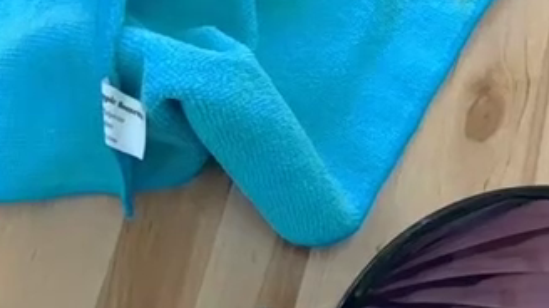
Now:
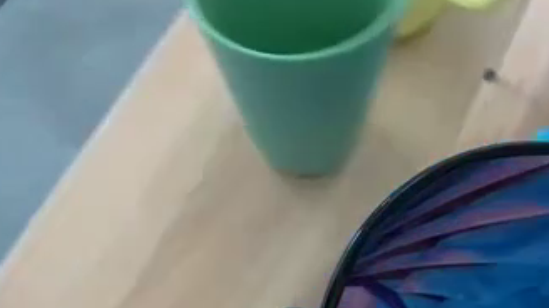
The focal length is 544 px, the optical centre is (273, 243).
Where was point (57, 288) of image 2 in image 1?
out of view
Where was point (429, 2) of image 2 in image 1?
out of view
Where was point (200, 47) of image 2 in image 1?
out of view
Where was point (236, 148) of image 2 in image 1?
out of view
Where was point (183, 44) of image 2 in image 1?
out of view
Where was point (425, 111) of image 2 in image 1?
out of view
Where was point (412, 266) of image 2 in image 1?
moved
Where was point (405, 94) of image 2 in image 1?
out of view
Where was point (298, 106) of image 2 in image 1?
out of view
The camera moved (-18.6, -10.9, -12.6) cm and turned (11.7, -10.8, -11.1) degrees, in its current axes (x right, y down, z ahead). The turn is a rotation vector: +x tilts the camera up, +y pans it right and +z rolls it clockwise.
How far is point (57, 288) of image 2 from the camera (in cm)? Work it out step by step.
Same point in image 1: out of view, so can't triangulate
Estimated depth ~ 30.1 cm
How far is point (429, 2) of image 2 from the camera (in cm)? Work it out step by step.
Same point in image 1: out of view, so can't triangulate
Estimated depth ~ 30.9 cm
